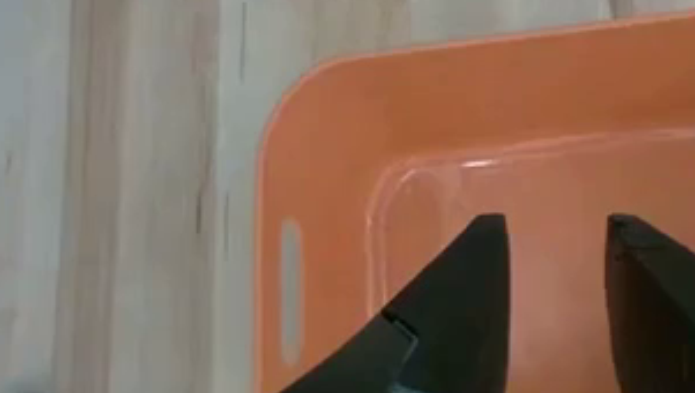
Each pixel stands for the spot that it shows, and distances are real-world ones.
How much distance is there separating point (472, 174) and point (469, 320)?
23.7cm

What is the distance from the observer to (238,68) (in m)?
0.352

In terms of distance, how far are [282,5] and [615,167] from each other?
16.8 centimetres

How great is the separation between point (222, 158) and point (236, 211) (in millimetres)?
25

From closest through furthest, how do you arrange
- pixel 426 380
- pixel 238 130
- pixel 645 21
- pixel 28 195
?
pixel 426 380 < pixel 645 21 < pixel 238 130 < pixel 28 195

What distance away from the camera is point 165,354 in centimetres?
33.2

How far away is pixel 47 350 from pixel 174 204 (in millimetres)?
77

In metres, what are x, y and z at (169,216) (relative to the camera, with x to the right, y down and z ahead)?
(-0.074, 0.008, 0.346)

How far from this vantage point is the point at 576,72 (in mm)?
252

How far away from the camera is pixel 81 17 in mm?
382

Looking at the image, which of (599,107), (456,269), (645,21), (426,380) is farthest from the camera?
(599,107)

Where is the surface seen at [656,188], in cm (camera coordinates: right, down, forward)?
(12.2, -0.2, 28.3)

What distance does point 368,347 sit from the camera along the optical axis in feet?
0.231

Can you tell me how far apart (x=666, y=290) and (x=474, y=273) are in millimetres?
21

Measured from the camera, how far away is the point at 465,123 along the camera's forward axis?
28.8cm

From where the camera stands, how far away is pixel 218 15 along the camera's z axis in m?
0.362

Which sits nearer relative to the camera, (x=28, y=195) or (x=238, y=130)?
(x=238, y=130)

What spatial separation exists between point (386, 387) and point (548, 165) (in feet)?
0.815

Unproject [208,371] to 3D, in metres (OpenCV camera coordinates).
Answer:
(-0.053, 0.069, 0.325)

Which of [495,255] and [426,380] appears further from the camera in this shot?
[495,255]

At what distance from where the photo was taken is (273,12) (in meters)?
0.354

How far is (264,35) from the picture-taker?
35.2 cm

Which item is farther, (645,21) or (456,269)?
(645,21)
